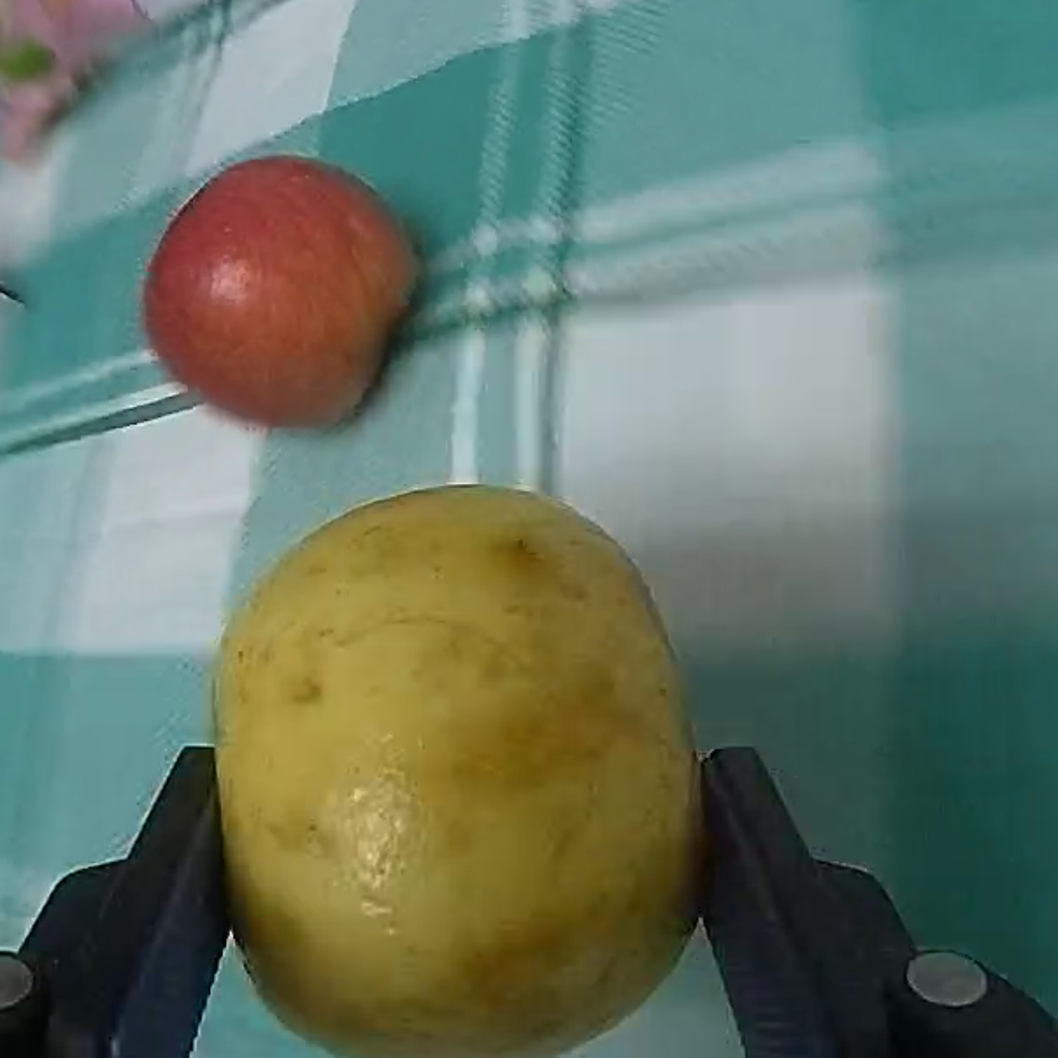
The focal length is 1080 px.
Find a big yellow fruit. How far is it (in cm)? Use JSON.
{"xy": [460, 781], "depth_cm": 9.8}
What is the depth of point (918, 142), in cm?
20.2
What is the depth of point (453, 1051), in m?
0.101
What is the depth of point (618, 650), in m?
0.108
